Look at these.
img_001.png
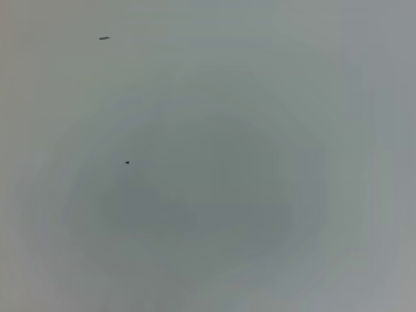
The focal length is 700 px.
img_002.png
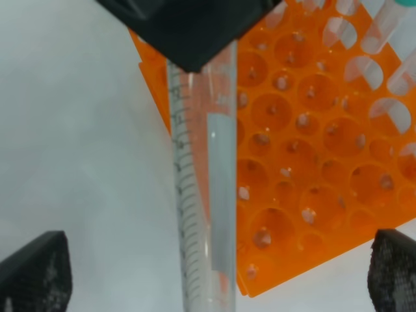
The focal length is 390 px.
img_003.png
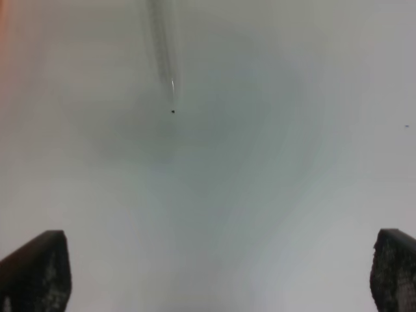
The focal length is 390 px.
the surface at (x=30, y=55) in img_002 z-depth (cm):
33.9
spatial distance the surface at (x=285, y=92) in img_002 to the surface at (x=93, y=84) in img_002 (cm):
16.3
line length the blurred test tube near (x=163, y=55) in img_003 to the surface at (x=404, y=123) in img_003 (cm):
22.1
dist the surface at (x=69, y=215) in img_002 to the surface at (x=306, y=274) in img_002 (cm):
18.4
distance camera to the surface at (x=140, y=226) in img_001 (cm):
43.9
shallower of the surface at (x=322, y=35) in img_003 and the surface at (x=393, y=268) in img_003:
surface at (x=393, y=268) in img_003
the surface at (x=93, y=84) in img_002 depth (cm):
33.3
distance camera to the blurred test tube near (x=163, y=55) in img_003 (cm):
35.0
